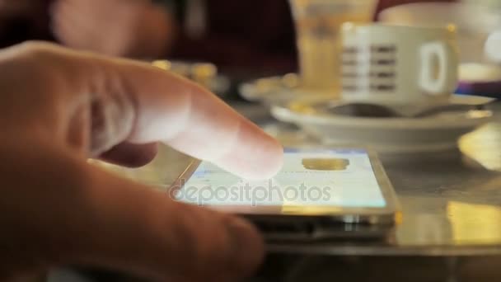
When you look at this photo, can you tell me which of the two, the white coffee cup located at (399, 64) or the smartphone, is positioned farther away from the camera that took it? The white coffee cup.
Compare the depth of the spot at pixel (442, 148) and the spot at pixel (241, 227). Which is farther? The spot at pixel (442, 148).
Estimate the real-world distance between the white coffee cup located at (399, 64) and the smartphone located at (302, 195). Around 20.0 cm.
